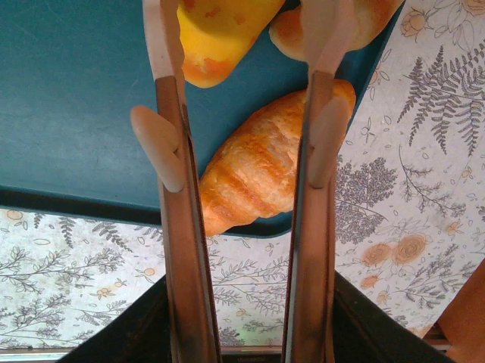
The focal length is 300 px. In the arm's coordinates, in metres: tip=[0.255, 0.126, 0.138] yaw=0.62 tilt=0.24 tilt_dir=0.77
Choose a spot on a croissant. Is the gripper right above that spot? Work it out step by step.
Croissant: at (250, 173)
Going straight down, the gripper lands at: (208, 168)
Error right in the image: about 0.021 m
Error up in the image: about 0.002 m
Image right, in the arm's axes = (cos(yaw), sin(yaw)) = (cos(0.62), sin(0.62)) = (0.814, 0.581)
Image up, in the arm's axes = (-sin(yaw), cos(yaw)) = (-0.581, 0.814)
Move = error right * image right + error up * image up = 0.021 * (0.814, 0.581) + 0.002 * (-0.581, 0.814) = (0.016, 0.014) m
Goal = tip + move = (0.255, 0.126) + (0.016, 0.014) = (0.271, 0.140) m
Distance to move = sqrt(0.016^2 + 0.014^2) = 0.021 m
Lined up (within 0.02 m)? 0.021 >= 0.02, so no
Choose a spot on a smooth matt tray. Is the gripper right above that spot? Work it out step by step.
Smooth matt tray: at (76, 113)
Going straight down, the gripper lands at: (208, 168)
Error right in the image: about -0.076 m
Error up in the image: about 0.037 m
Image right, in the arm's axes = (cos(yaw), sin(yaw)) = (cos(0.62), sin(0.62)) = (0.814, 0.581)
Image up, in the arm's axes = (-sin(yaw), cos(yaw)) = (-0.581, 0.814)
Move = error right * image right + error up * image up = -0.076 * (0.814, 0.581) + 0.037 * (-0.581, 0.814) = (-0.083, -0.014) m
Goal = tip + move = (0.255, 0.126) + (-0.083, -0.014) = (0.172, 0.112) m
Distance to move = sqrt((-0.083)^2 + (-0.014)^2) = 0.084 m
Lined up (within 0.02 m)? 0.084 >= 0.02, so no
